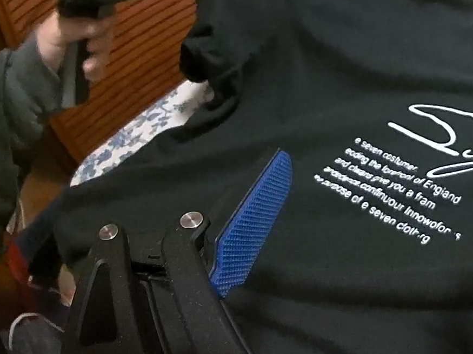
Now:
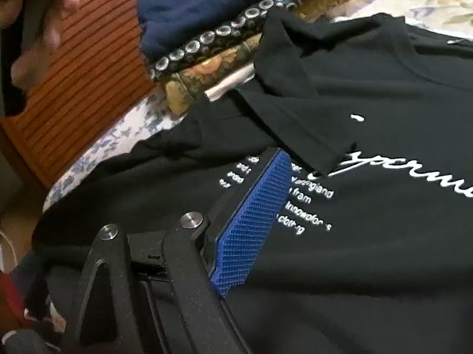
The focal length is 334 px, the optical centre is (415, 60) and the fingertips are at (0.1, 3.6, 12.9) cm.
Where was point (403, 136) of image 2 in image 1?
out of view
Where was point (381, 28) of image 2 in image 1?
out of view
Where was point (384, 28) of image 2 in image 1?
out of view
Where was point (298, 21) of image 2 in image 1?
[397, 4]
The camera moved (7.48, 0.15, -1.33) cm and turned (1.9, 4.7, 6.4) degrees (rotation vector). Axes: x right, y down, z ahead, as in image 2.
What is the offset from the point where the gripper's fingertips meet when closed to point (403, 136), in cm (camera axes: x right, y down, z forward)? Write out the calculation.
Same point in image 1: out of view, so can't triangulate
Depth by eye ≈ 24.7 cm
Right of the camera = (x − centre x) × depth ÷ focal length = (403 − 415) × 24.7 ÷ 334 = -0.9 cm
Down from the camera = (y − centre y) × depth ÷ focal length = (136 − 60) × 24.7 ÷ 334 = 5.6 cm
Offset = (right, down, depth) − fingertips = (-0.9, 5.6, 24.7) − (0.1, 3.6, 12.9) = (-1.0, 2.0, 11.8) cm
If I closed now, would that point be between the fingertips? no
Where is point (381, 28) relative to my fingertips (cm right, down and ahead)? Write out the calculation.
Same point in image 1: out of view, so can't triangulate
Depth by eye ≈ 36.0 cm
Right of the camera = (x − centre x) × depth ÷ focal length = (381 − 415) × 36.0 ÷ 334 = -3.7 cm
Down from the camera = (y − centre y) × depth ÷ focal length = (28 − 60) × 36.0 ÷ 334 = -3.4 cm
Offset = (right, down, depth) − fingertips = (-3.7, -3.4, 36.0) − (0.1, 3.6, 12.9) = (-3.8, -7.0, 23.1) cm
If I closed now, would that point be between the fingertips? no
